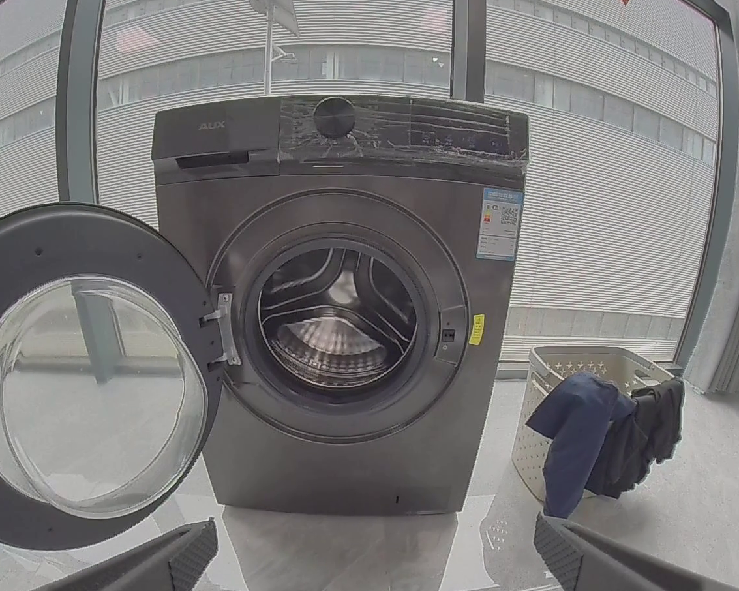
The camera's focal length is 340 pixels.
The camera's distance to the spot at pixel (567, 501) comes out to 583 mm.
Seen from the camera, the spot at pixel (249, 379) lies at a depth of 589 mm.
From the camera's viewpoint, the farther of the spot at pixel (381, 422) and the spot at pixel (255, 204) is the spot at pixel (381, 422).
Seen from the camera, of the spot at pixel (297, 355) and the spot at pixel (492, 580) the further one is the spot at pixel (297, 355).
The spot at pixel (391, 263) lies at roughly 536 mm from the camera.
